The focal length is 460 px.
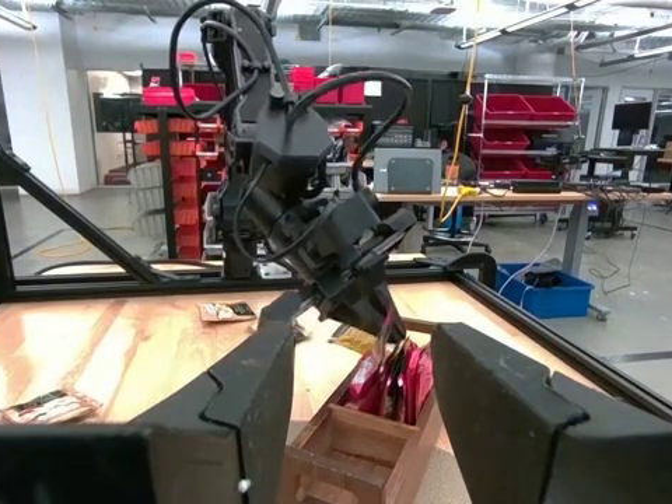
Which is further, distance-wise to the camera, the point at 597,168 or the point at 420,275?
the point at 597,168

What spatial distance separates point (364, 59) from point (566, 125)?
2000mm

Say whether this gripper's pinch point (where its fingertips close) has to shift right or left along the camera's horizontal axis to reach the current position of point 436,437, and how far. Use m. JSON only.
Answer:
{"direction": "right", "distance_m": 0.078}

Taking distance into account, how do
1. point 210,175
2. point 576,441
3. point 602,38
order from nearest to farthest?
point 576,441 < point 210,175 < point 602,38

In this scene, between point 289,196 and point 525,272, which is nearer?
point 289,196

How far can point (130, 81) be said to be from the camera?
4268 millimetres

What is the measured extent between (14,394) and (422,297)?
0.559 metres

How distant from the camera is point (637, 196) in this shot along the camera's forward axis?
2805 millimetres

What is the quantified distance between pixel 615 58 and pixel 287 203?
19.143ft

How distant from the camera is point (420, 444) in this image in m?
0.336

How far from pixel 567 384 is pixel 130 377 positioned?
0.495 metres

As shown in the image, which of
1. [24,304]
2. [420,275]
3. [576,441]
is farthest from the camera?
[420,275]

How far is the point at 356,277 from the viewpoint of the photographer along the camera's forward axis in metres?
0.403

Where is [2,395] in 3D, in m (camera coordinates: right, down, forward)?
(-0.334, 0.144, 0.435)

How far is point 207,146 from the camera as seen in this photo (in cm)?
240.1

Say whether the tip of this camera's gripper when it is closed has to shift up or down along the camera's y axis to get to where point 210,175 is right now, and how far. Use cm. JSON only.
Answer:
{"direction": "up", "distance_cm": 43.7}

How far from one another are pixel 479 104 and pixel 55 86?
3.759m

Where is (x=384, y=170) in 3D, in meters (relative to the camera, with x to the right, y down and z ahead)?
(0.218, -0.374, 2.082)

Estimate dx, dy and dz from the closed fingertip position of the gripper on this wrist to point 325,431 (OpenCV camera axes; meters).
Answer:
(-0.014, 0.118, 0.233)

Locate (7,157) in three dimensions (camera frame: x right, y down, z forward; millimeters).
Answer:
(-466, -134, 618)

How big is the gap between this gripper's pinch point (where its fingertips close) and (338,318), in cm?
32.0

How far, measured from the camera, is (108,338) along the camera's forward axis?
565 millimetres

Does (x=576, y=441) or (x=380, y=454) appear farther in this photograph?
(x=380, y=454)

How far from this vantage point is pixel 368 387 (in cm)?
38.1

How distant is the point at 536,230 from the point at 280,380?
4.783m

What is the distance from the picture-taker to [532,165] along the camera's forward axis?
139.79 inches

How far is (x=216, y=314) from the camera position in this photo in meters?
0.635
